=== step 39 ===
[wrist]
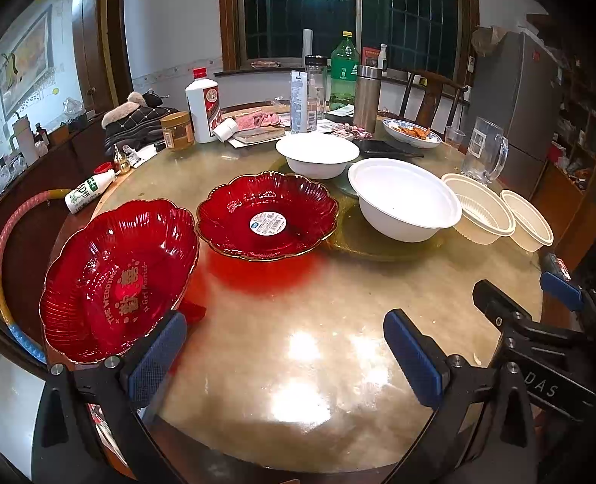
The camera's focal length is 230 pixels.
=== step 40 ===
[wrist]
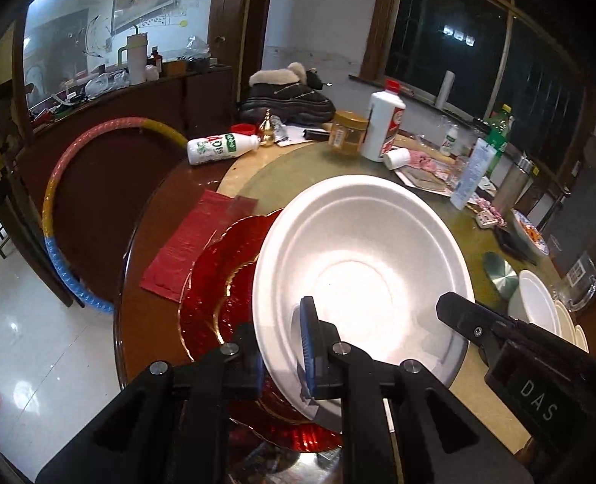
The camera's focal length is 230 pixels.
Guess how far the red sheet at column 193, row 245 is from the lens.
about 0.258 meters
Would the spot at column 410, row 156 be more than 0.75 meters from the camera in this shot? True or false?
false
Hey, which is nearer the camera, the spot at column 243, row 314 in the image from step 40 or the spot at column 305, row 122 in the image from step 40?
the spot at column 243, row 314 in the image from step 40
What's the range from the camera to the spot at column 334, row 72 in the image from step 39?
about 0.634 meters
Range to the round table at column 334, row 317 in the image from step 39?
about 0.234 meters
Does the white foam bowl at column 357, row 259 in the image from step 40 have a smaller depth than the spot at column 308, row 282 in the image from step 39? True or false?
true
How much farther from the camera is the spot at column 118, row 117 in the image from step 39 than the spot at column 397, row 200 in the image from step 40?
0.302 meters
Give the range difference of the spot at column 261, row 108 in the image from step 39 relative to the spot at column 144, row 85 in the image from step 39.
about -0.449 meters
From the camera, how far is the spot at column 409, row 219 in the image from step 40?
about 0.136 meters
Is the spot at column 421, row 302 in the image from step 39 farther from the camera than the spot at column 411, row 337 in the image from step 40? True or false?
true
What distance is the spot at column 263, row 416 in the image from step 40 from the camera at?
about 0.102 meters
